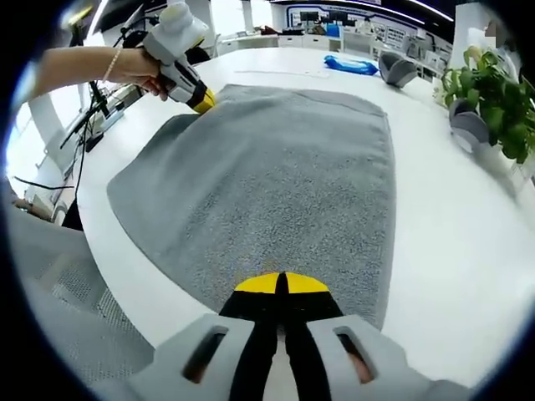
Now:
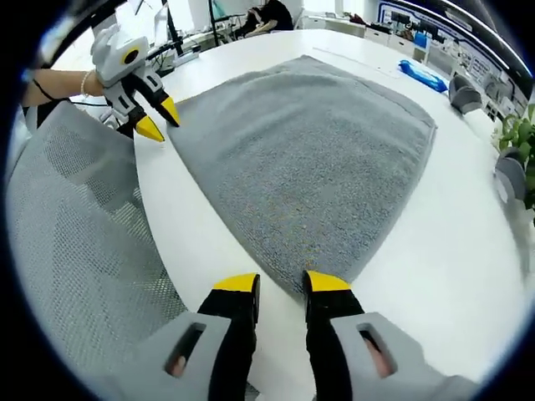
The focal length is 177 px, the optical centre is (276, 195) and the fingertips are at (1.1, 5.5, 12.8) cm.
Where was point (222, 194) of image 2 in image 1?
[202, 286]
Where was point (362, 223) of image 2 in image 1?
[363, 256]
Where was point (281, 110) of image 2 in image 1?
[227, 157]
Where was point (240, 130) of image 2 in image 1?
[190, 199]
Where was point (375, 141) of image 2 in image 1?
[341, 158]
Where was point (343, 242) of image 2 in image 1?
[353, 282]
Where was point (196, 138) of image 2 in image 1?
[146, 220]
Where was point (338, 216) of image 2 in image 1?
[337, 261]
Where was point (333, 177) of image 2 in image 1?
[315, 221]
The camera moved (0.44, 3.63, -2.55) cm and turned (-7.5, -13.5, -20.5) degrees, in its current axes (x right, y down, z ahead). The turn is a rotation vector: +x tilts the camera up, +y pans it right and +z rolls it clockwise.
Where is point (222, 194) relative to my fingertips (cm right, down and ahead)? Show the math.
Match in image 1: (202, 286)
Lens distortion: too large to triangulate
Depth by eye ≈ 16.5 cm
Right of the camera ≈ -5.2 cm
Down from the camera ≈ -0.1 cm
From the fingertips = (right, down, depth) - fingertips = (-5.2, -0.1, 16.5) - (1.1, 5.5, 12.8) = (-6.3, -5.6, 3.7) cm
Between the fingers? no
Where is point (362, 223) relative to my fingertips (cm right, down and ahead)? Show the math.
Match in image 1: (363, 256)
Lens distortion: too large to triangulate
Depth by eye ≈ 13.9 cm
Right of the camera ≈ 7.4 cm
Down from the camera ≈ 2.4 cm
From the fingertips = (right, down, depth) - fingertips = (7.4, 2.4, 13.9) - (1.1, 5.5, 12.8) = (6.3, -3.1, 1.1) cm
Between the fingers? no
